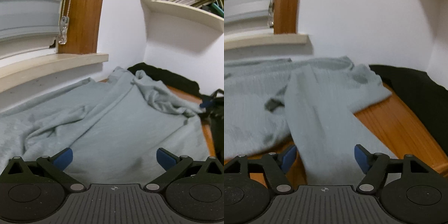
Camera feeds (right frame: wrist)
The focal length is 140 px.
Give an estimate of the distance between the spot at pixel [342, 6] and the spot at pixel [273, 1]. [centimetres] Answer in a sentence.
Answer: It comes to 20.8 cm.
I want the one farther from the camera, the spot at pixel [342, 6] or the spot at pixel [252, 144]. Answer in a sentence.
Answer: The spot at pixel [342, 6] sits farther back.
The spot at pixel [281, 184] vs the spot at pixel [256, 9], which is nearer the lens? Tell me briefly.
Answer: Looks like the spot at pixel [281, 184].
